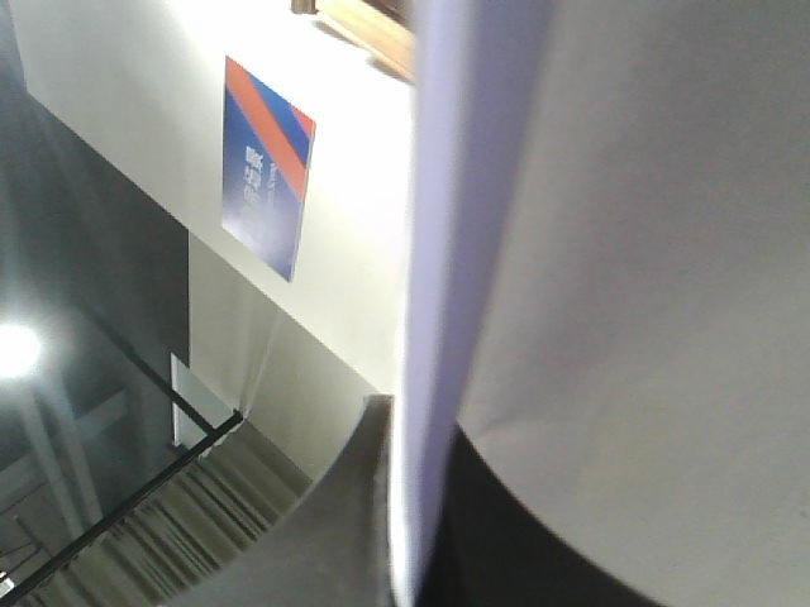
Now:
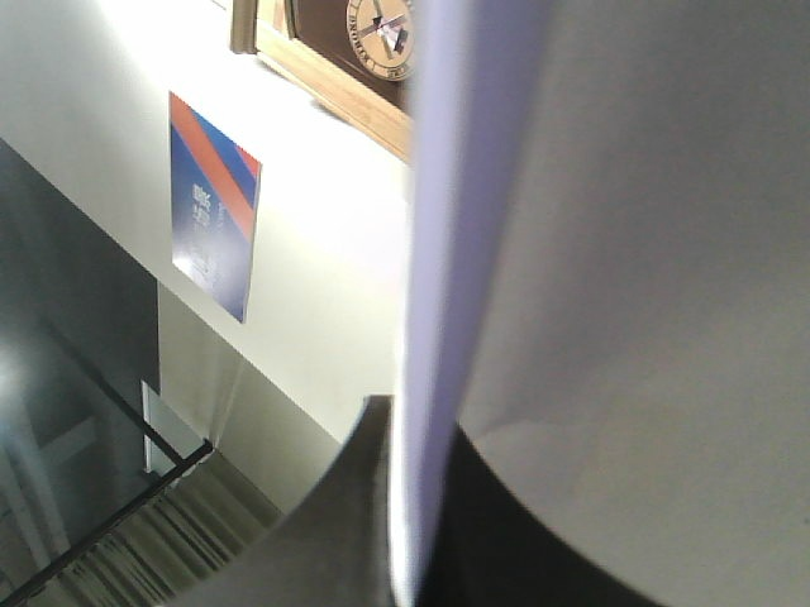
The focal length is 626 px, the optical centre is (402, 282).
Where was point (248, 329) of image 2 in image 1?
[295, 287]
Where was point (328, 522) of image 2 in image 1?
on the gripper
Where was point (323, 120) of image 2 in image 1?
[378, 79]
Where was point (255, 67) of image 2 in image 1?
[313, 29]
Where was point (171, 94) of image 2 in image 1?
[228, 58]
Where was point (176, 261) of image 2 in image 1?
[225, 222]
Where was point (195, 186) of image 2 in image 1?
[248, 148]
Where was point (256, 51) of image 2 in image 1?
[316, 11]
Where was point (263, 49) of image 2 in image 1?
[323, 9]
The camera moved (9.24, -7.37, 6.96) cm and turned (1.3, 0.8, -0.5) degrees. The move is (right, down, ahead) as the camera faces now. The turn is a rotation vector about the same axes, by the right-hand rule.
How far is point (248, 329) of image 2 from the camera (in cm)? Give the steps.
In image 1: (295, 287)
Lens distortion: small
With the camera's turn undone = (295, 287) rotated by (-1.3, -0.8, 0.5) degrees = (286, 300)
Disparity in x = 286 - 248 = 38 px
Pixels from centre = 286 - 402 = -116 px
Depth = (focal length × move right - pixels from centre × move ahead) / disparity = (626 × 9.24 - (-116) × 6.96) / 38 = (5784.24 - (-807.36)) / 38 = 6591.6 / 38 = 173.5 cm
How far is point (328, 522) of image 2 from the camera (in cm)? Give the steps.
In image 1: it moves with the camera, so can't triangulate
Depth by eye ≈ 7.5 cm
